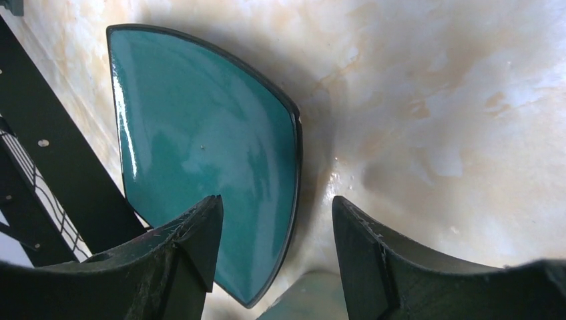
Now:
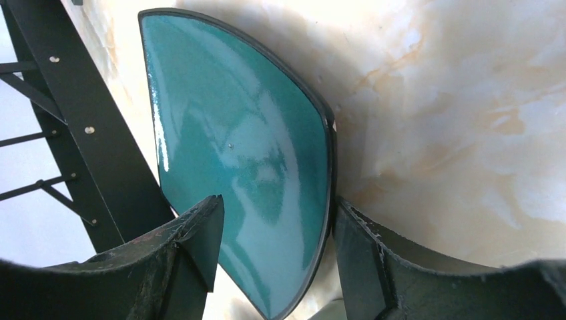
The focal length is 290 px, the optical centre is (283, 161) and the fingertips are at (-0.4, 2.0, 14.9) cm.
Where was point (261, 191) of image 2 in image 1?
[237, 188]
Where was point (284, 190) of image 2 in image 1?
[259, 184]
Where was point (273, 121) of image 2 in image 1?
[246, 121]
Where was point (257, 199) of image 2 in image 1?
[233, 196]
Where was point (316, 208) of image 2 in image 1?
[286, 197]
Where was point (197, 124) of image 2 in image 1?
[168, 130]
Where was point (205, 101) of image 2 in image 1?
[179, 108]
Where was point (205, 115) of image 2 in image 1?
[177, 121]
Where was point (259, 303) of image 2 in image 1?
[235, 291]
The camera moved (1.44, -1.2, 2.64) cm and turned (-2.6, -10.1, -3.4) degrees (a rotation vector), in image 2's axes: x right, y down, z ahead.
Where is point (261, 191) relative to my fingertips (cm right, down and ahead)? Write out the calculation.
In image 1: (237, 188)
Lens distortion: small
With the camera's turn undone = (237, 188) rotated by (2.6, 10.1, 3.4) degrees = (287, 173)
Parallax in x = 287 - 261 = 26 px
Pixels from centre = 287 - 283 = 4 px
Depth = (focal length * move right - pixels from centre * move ahead) / parallax = (290 * 1.44 - 4 * 2.64) / 26 = (417.6 - 10.56) / 26 = 407.04 / 26 = 15.7 cm
Right of the camera = (x - centre x) * depth / focal length = (261 - 283) * 15.7 / 290 = -1.2 cm
Down from the camera = (y - centre y) * depth / focal length = (191 - 161) * 15.7 / 290 = 1.6 cm
Offset = (right, down, depth) - fingertips = (-1.2, 1.6, 15.7) - (-0.4, 2.0, 14.9) = (-0.8, -0.4, 0.8) cm
Would the fingertips close on that exact spot? maybe
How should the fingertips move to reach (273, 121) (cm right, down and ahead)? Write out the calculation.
In image 1: (246, 121)
Lens distortion: small
With the camera's turn undone = (246, 121) rotated by (2.6, 10.1, 3.4) degrees = (300, 107)
Parallax in x = 300 - 273 = 27 px
Pixels from centre = 300 - 283 = 17 px
Depth = (focal length * move right - pixels from centre * move ahead) / parallax = (290 * 1.44 - 17 * 2.64) / 27 = (417.6 - 44.88) / 27 = 372.72 / 27 = 13.8 cm
Right of the camera = (x - centre x) * depth / focal length = (273 - 283) * 13.8 / 290 = -0.5 cm
Down from the camera = (y - centre y) * depth / focal length = (121 - 161) * 13.8 / 290 = -1.9 cm
Offset = (right, down, depth) - fingertips = (-0.5, -1.9, 13.8) - (-0.4, 2.0, 14.9) = (-0.1, -3.9, -1.1) cm
Would the fingertips close on that exact spot? no
